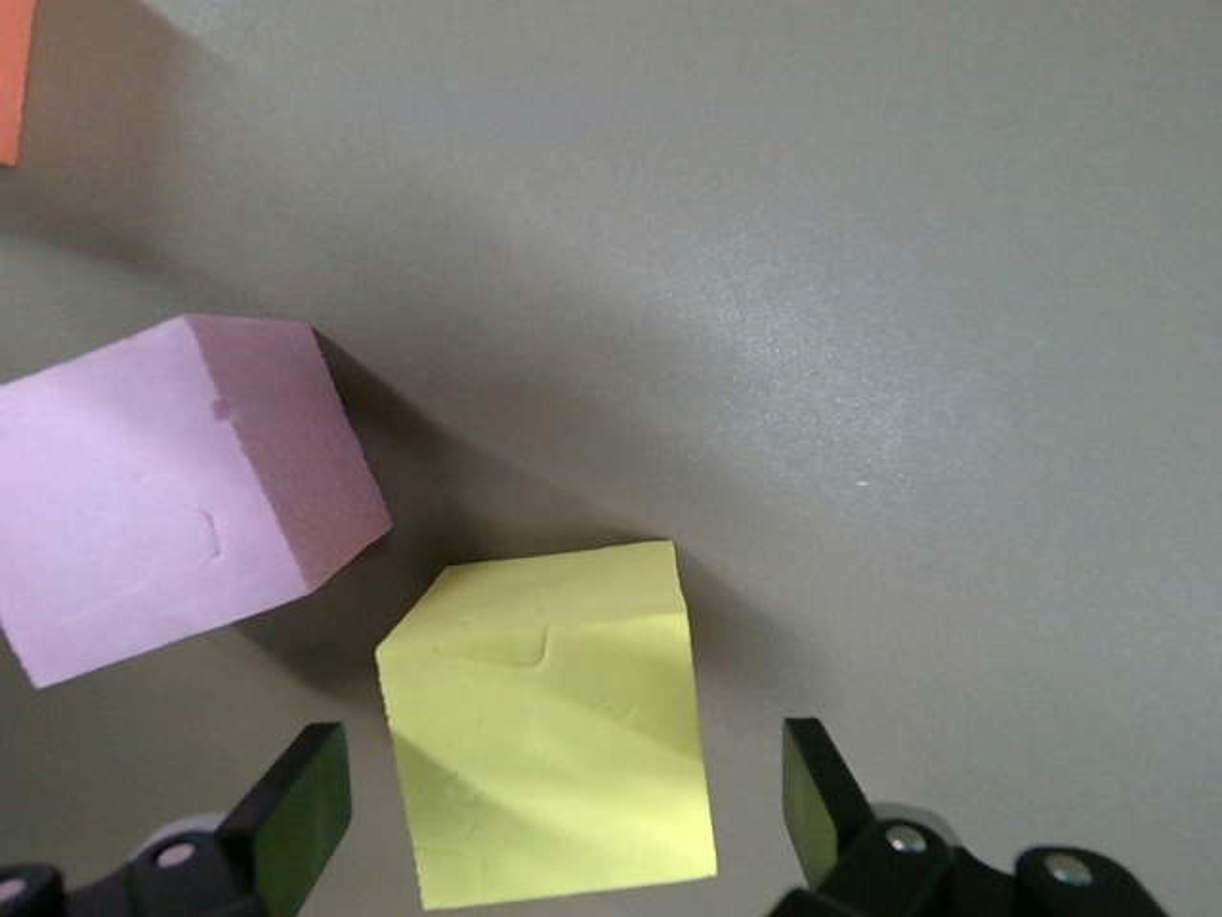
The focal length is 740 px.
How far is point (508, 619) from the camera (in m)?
0.152
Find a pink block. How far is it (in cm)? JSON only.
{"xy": [188, 488], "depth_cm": 14.4}
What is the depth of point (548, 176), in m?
0.188
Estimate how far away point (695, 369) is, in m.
0.195
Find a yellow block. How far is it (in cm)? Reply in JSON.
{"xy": [541, 682], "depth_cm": 14.5}
